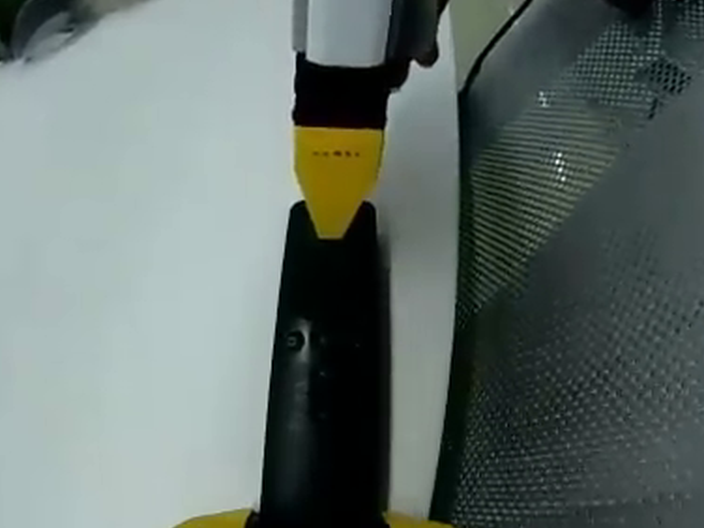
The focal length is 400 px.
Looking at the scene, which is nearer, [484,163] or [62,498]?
[62,498]

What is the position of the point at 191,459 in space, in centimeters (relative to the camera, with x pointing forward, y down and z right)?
(11.9, 6.8, -5.6)

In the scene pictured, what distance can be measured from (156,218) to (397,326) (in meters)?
0.13

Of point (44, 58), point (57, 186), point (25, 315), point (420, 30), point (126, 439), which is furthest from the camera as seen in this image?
point (44, 58)

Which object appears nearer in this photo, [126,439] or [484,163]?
[126,439]

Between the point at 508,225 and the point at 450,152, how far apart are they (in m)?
0.06

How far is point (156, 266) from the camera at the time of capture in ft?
0.53

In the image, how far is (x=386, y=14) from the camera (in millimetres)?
83

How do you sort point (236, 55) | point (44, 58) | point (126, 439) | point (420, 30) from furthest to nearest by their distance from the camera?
point (44, 58), point (236, 55), point (126, 439), point (420, 30)

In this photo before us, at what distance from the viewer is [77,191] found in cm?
18.9

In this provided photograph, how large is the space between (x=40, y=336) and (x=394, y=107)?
0.759 ft

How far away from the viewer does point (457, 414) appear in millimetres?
142

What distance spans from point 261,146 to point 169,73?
134mm

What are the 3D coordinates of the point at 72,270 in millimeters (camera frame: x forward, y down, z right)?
(160, -1, -137)

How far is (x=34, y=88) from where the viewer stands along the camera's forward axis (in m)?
0.28

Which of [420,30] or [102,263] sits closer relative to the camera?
[420,30]

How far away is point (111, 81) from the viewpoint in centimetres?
26.1

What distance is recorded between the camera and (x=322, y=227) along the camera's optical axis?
13.6cm

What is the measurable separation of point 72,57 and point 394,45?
415 mm

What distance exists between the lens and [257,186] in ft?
0.62

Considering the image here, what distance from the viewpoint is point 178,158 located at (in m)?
0.20

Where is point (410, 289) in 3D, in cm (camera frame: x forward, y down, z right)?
(16.1, 1.0, 2.4)
